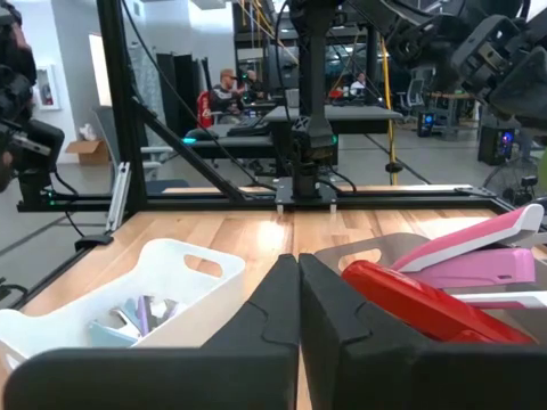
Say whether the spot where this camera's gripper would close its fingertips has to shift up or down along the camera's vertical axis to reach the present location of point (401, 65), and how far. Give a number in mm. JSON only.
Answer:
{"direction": "up", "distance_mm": 209}

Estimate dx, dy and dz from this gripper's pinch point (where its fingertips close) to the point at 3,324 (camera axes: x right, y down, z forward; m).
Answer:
(-0.223, 0.076, 0.176)

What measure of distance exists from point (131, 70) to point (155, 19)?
5057 millimetres

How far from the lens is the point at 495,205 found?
0.723 m

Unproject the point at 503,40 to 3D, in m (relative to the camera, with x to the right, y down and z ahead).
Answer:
(0.221, -0.159, 0.360)

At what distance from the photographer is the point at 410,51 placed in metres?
0.493

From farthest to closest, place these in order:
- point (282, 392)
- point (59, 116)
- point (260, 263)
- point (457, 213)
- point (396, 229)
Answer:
point (59, 116)
point (457, 213)
point (396, 229)
point (260, 263)
point (282, 392)

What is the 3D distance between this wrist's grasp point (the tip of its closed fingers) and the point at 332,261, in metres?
0.293

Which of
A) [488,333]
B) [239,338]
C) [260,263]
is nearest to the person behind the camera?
[239,338]

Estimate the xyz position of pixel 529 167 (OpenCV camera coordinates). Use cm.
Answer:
(196.2, -28.3, 286.3)

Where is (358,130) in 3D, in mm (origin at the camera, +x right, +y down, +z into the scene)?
(274, -242, 1207)

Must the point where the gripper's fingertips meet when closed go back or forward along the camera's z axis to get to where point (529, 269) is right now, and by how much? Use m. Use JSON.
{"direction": "forward", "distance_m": 0.188}

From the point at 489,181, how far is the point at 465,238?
2.643 m

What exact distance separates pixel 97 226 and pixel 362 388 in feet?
2.482

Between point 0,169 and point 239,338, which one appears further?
point 0,169

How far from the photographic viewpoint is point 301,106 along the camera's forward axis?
71.5 centimetres

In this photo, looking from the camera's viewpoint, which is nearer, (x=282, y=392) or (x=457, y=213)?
(x=282, y=392)

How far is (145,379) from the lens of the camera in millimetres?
35

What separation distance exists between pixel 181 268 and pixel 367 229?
0.361m

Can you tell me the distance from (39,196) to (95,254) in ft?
1.001

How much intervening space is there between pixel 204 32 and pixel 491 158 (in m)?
3.959

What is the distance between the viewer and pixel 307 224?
68.2 cm

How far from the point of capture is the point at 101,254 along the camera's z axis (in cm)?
58.9

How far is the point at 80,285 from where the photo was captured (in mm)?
496

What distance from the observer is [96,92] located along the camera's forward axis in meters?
4.595

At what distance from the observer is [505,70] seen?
36.0 cm

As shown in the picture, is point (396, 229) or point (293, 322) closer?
point (293, 322)
